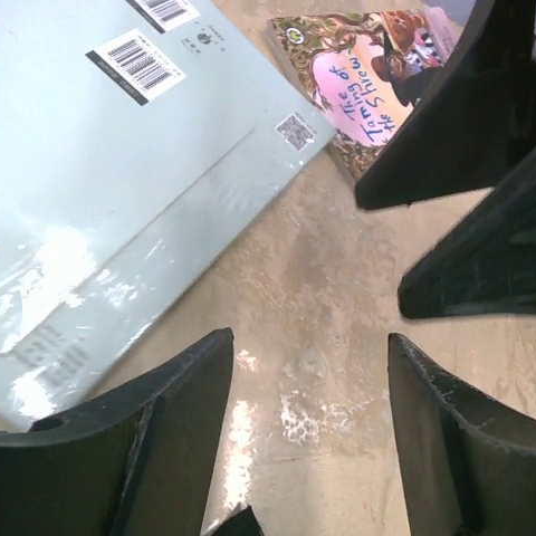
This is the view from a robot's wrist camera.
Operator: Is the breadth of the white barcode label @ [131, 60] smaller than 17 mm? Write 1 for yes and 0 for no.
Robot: 0
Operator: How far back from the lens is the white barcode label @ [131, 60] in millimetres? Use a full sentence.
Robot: Seen from the camera, the white barcode label @ [131, 60] lies at a depth of 209 mm.
